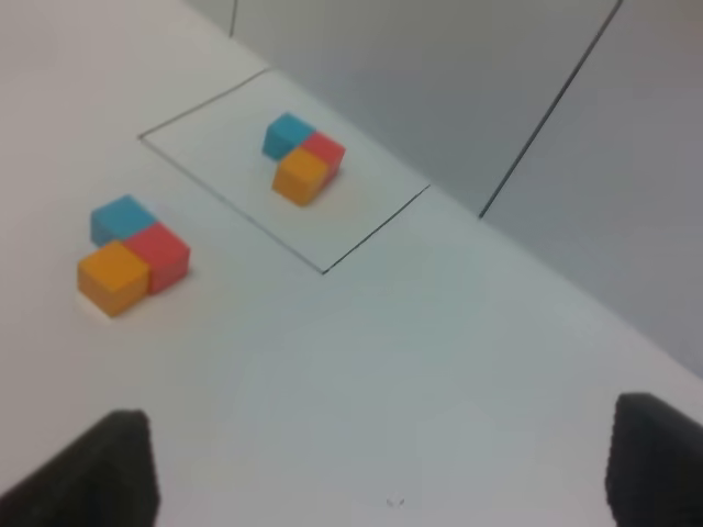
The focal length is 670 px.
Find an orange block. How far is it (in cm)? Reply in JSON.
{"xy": [113, 275], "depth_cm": 54.1}
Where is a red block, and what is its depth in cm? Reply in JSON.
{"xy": [155, 244], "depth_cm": 57.2}
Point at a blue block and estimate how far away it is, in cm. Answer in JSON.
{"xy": [287, 132], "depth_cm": 73.1}
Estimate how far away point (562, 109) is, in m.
0.680
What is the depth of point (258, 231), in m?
0.672
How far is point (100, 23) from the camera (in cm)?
80.4
